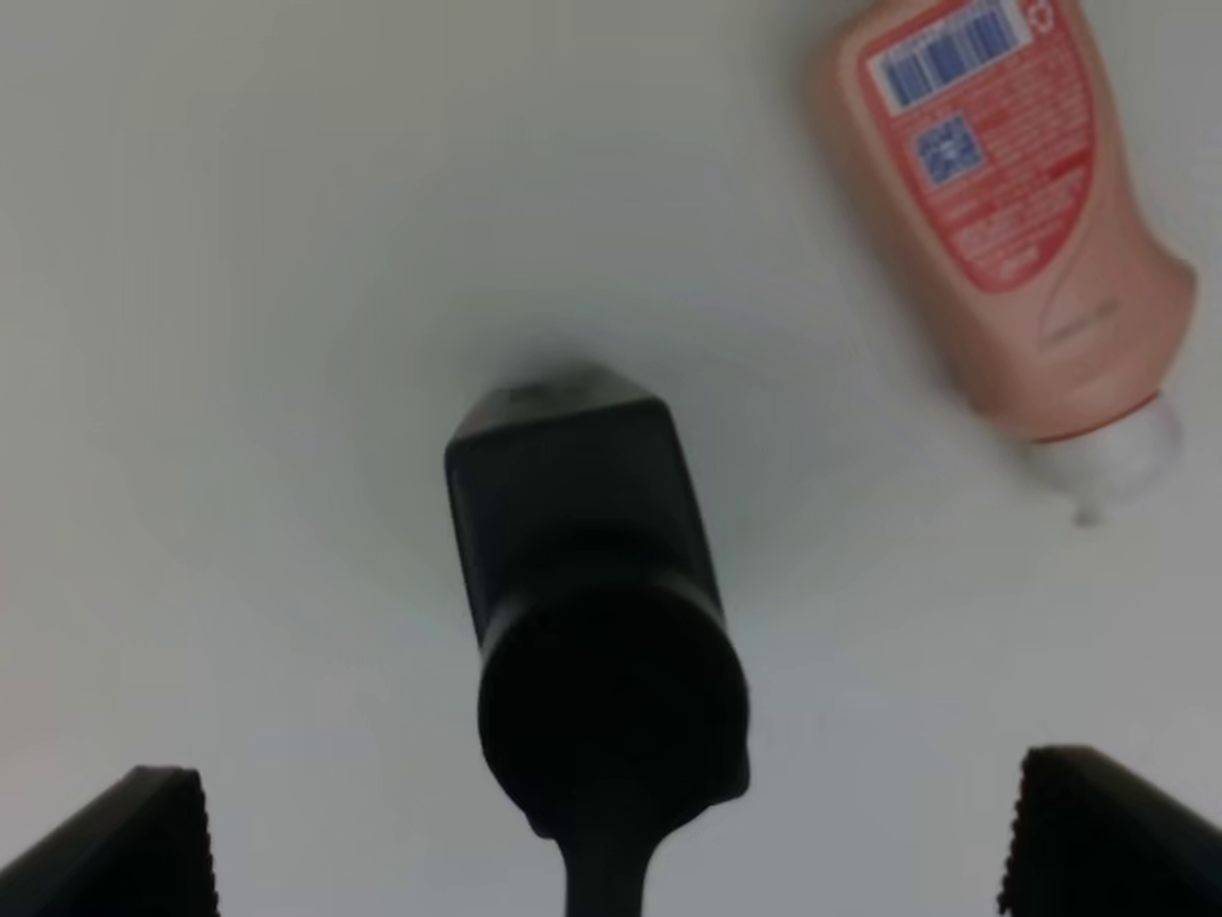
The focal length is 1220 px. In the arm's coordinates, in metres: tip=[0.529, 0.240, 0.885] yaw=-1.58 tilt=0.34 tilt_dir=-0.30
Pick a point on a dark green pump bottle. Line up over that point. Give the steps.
Dark green pump bottle: pixel (595, 671)
Where the gripper would land: (606, 761)
Offset right in the image ≈ -0.001 m
Offset up in the image ≈ 0.010 m
Image right, in the arm's axes = (cos(yaw), sin(yaw)) = (cos(-1.58), sin(-1.58)) = (-0.009, -1.000)
Image up, in the arm's axes = (-sin(yaw), cos(yaw)) = (1.000, -0.009)
Move = offset right * image right + offset up * image up = -0.001 * (-0.009, -1.000) + 0.010 * (1.000, -0.009) = (0.010, 0.001) m
Target = tip + move = (0.529, 0.240) + (0.010, 0.001) = (0.539, 0.241) m
Distance to move = sqrt(0.010^2 + 0.001^2) = 0.010 m
Lined up already (within 0.02 m)? 0.010 < 0.02, so yes
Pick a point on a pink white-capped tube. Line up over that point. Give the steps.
Pink white-capped tube: pixel (1020, 225)
Where the gripper would land: (606, 761)
Offset right in the image ≈ 0.088 m
Offset up in the image ≈ 0.070 m
Image right, in the arm's axes = (cos(yaw), sin(yaw)) = (cos(-1.58), sin(-1.58)) = (-0.009, -1.000)
Image up, in the arm's axes = (-sin(yaw), cos(yaw)) = (1.000, -0.009)
Move = offset right * image right + offset up * image up = 0.088 * (-0.009, -1.000) + 0.070 * (1.000, -0.009) = (0.069, -0.089) m
Target = tip + move = (0.529, 0.240) + (0.069, -0.089) = (0.598, 0.151) m
Distance to move = sqrt(0.069^2 + (-0.089)^2) = 0.113 m
Lined up already (within 0.02 m)? 0.113 >= 0.02, so no
